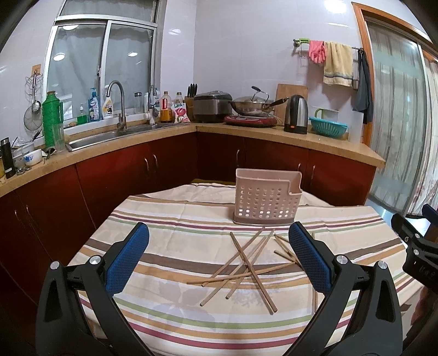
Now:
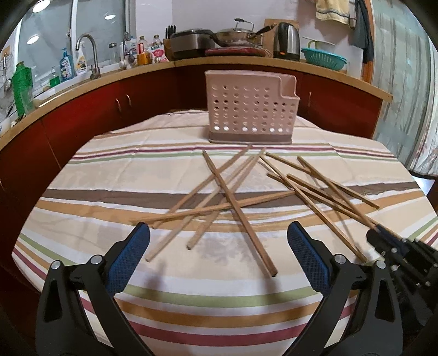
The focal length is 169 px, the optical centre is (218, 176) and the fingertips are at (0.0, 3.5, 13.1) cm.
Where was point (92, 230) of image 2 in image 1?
[153, 285]
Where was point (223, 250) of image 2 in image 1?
[246, 299]
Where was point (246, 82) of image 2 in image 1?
[265, 185]
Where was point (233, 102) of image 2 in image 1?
[255, 198]
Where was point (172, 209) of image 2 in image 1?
[214, 275]
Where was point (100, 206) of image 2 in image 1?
[156, 267]
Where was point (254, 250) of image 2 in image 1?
[264, 299]
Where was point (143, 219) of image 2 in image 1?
[195, 280]
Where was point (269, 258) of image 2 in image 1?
[273, 303]
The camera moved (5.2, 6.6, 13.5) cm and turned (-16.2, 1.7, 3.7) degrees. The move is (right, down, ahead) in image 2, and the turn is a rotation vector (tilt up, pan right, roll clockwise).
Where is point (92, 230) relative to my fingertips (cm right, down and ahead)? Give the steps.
In image 1: (153, 285)
Lens distortion: too large to triangulate
Estimated depth ~ 18.0 cm
Right of the camera ~ -18.0 cm
Down from the camera ~ 7.7 cm
From the fingertips = (right, down, depth) - fingertips = (-18.0, 7.7, 18.0) - (0.0, 3.5, 13.1) = (-18.0, 4.2, 4.9) cm
Between the fingers? no
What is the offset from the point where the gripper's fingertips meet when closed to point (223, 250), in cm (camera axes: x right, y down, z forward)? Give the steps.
In image 1: (246, 299)
Lens distortion: too large to triangulate
Estimated depth ~ 17.0 cm
Right of the camera ~ 0.5 cm
Down from the camera ~ 8.0 cm
From the fingertips = (right, down, depth) - fingertips = (0.5, 8.0, 17.0) - (0.0, 3.5, 13.1) = (0.5, 4.5, 3.9) cm
Between the fingers? no
